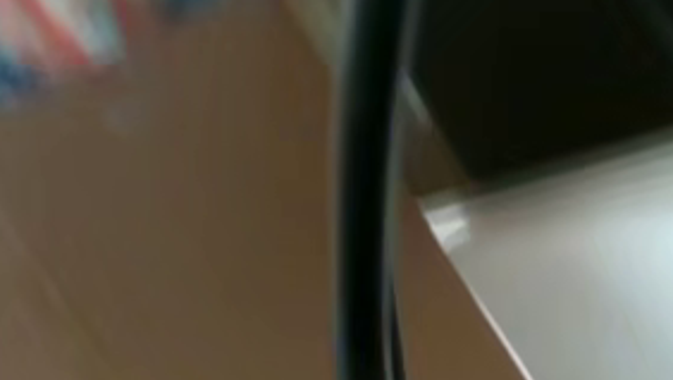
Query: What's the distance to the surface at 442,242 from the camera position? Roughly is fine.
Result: 100 cm
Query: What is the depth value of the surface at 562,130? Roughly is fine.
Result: 104 cm
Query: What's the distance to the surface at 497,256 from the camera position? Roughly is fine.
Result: 90 cm
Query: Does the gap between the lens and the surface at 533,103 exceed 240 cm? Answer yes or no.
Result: No
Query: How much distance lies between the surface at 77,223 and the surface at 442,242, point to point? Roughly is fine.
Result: 44 cm
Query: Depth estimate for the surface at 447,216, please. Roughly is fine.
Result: 95 cm
